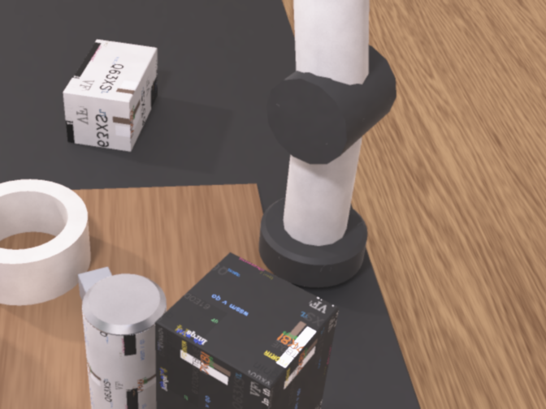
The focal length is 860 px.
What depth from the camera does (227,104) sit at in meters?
0.972

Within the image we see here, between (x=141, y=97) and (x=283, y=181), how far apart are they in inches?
6.90

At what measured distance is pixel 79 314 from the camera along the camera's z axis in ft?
2.327

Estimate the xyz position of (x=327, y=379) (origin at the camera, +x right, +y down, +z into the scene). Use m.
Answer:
(0.043, 0.138, 0.680)

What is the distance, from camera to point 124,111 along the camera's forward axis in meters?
0.857

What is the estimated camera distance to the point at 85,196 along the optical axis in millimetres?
825

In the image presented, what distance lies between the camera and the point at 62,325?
0.698 metres

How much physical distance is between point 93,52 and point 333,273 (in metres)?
0.373

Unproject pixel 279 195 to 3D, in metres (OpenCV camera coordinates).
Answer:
(0.006, -0.009, 0.853)

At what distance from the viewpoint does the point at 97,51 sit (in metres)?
0.918

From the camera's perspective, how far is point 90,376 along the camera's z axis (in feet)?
1.874

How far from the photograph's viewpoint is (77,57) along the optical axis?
1.025 m

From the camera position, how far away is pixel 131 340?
0.531m

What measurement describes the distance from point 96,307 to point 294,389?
156mm

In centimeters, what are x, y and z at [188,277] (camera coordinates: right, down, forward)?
(-7.4, 6.4, 75.2)

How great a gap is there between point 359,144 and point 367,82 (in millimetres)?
59
